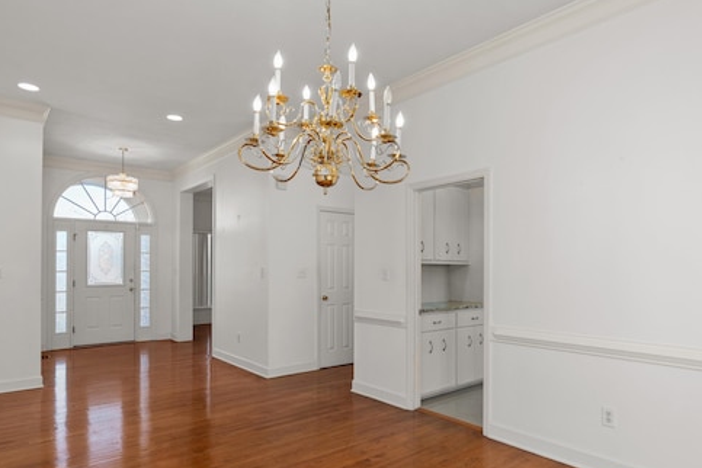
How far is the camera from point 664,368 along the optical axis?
2.62 m

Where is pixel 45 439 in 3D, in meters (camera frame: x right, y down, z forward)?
(-2.41, 1.63, 3.53)

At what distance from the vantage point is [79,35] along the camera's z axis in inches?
141

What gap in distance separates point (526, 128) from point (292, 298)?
3563mm

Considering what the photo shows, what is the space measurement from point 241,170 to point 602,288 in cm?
470

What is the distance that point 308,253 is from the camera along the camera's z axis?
601 centimetres

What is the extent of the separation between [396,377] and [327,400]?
0.76m

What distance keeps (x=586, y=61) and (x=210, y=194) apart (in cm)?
842

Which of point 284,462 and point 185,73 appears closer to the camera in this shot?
point 284,462

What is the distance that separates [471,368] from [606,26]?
11.2 ft

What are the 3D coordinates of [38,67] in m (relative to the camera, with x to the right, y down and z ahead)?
(-2.76, -1.46, 4.14)

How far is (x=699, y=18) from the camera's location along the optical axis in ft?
8.55

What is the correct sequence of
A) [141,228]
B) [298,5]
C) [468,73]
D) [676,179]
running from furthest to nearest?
[141,228] > [468,73] > [298,5] > [676,179]

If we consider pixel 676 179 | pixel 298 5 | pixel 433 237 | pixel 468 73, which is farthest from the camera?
pixel 433 237

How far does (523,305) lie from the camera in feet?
10.9

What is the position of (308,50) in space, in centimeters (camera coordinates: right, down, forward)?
(-34, -147, 376)

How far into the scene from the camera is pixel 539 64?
3.35 m

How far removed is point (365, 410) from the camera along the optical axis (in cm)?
418

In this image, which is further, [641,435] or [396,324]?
[396,324]

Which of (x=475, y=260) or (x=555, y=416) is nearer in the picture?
(x=555, y=416)

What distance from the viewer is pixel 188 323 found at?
827 cm

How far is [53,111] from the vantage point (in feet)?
17.4

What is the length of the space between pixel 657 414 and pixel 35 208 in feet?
20.0
